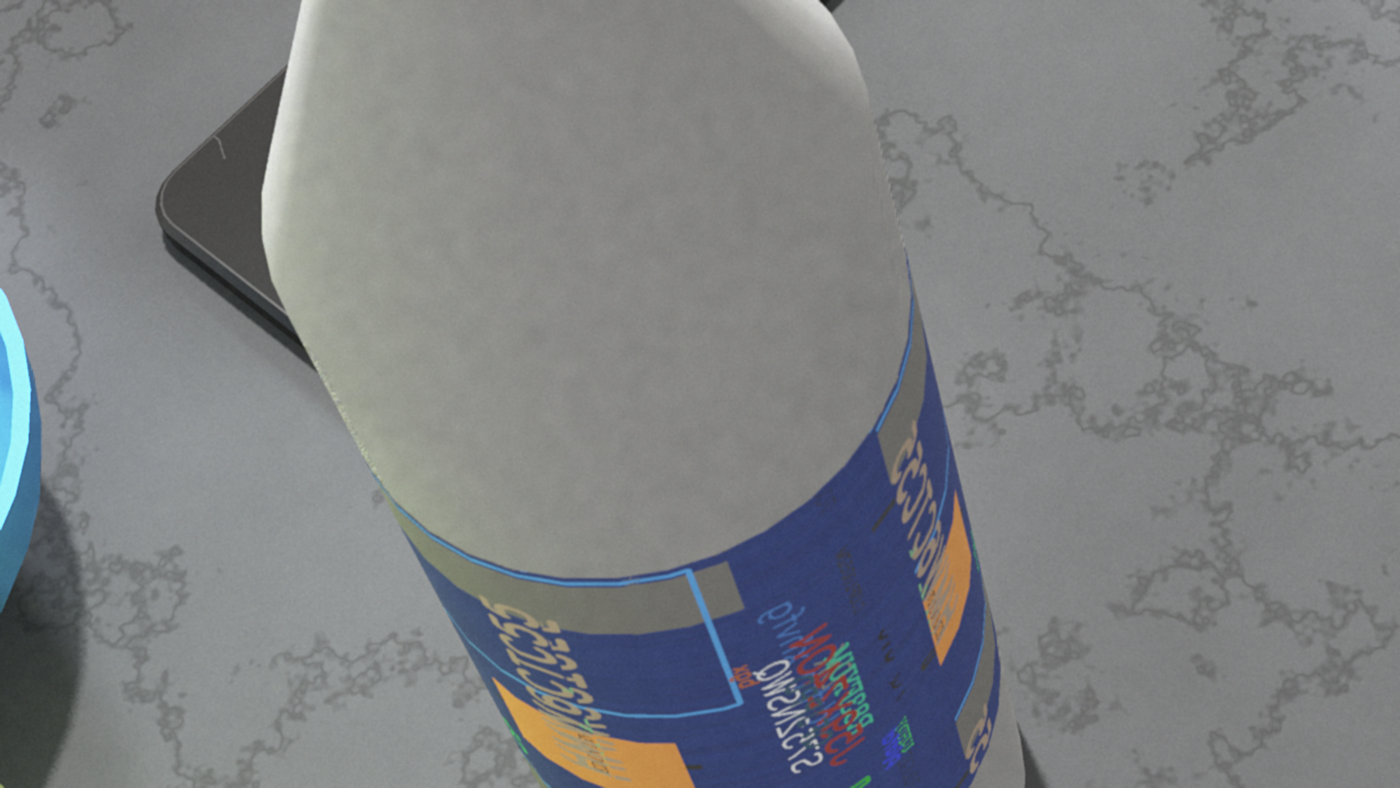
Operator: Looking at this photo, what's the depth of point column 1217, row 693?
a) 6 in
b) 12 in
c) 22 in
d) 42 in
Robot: c
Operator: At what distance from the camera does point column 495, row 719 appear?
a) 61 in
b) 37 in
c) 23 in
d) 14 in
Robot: c
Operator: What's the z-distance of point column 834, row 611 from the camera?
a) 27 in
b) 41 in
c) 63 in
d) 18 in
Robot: d
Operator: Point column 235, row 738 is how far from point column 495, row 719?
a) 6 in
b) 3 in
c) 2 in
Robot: c
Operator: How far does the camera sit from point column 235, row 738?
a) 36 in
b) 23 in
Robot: b
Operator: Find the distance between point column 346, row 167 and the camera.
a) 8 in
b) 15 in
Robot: b
